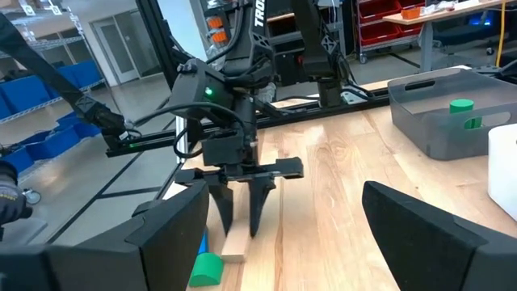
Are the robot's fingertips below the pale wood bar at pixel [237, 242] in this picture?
No.
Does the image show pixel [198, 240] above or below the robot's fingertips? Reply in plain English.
Pixel [198, 240] appears below the robot's fingertips in the image.
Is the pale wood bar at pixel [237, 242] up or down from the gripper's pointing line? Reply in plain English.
To aim directly at the pale wood bar at pixel [237, 242], the end effector must shift, in its own frame, down.
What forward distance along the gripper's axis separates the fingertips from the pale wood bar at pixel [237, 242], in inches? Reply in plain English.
The along-axis distance from the fingertips to the pale wood bar at pixel [237, 242] works out to 6.9 inches.
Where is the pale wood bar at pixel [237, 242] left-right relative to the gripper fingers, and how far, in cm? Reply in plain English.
The off-center distance of the pale wood bar at pixel [237, 242] from the gripper centerline is 4.0 centimetres to the left.
